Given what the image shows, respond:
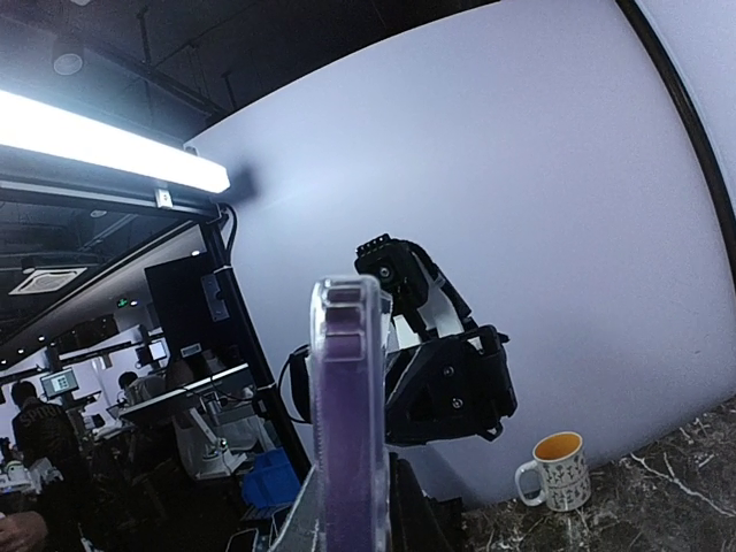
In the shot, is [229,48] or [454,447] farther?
[229,48]

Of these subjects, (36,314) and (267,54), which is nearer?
(267,54)

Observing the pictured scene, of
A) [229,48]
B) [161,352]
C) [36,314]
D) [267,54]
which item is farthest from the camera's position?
[36,314]

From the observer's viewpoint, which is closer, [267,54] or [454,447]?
[454,447]

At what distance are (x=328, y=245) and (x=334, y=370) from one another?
68.2cm

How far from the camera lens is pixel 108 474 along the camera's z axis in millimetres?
2505

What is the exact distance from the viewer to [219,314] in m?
0.90

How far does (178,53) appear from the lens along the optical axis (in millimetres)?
2621

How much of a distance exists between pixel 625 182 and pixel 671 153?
0.450 ft

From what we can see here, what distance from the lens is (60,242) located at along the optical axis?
3983 millimetres

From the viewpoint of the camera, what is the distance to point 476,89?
65.7 cm

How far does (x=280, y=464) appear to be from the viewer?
926 millimetres

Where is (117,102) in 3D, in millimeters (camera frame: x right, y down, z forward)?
(-2030, -1476, 2696)

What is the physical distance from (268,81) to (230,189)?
10.140ft

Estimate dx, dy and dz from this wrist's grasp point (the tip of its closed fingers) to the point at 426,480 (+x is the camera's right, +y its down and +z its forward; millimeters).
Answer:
(140, 362, 630)

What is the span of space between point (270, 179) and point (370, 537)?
0.75 m

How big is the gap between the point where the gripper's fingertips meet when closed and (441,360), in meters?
0.15

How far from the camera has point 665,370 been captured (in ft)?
1.99

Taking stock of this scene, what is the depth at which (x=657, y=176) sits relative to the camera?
595mm

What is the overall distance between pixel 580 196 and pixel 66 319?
5.69m

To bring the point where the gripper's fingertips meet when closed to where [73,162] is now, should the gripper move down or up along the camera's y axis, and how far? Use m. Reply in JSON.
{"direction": "up", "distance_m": 0.190}

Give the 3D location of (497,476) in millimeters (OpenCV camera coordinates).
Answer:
(281, 400, 688)

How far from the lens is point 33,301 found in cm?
407.7

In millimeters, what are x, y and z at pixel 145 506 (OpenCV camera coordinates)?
(-1801, 1952, 2628)

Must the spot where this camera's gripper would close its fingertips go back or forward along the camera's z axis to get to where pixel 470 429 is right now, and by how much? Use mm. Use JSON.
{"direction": "forward", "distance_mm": 136}

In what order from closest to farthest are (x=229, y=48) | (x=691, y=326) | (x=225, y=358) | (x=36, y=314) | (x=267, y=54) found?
(x=691, y=326)
(x=225, y=358)
(x=229, y=48)
(x=267, y=54)
(x=36, y=314)

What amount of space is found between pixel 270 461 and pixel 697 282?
1.15 m
